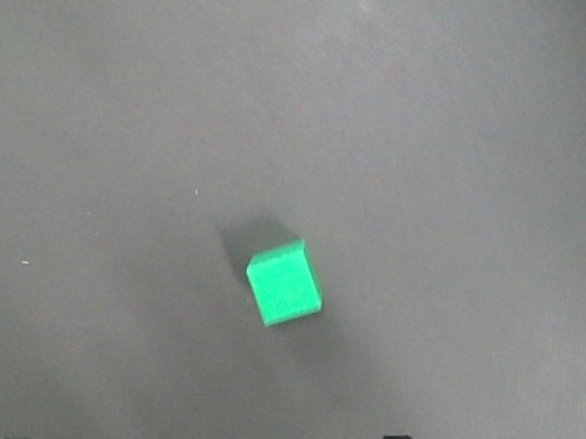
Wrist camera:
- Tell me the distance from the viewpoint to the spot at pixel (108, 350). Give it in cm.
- 38.9 cm, roughly.
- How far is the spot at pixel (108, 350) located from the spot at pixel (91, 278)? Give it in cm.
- Approximately 5.1 cm.
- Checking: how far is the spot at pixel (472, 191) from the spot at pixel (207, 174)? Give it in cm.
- That's roughly 16.0 cm.
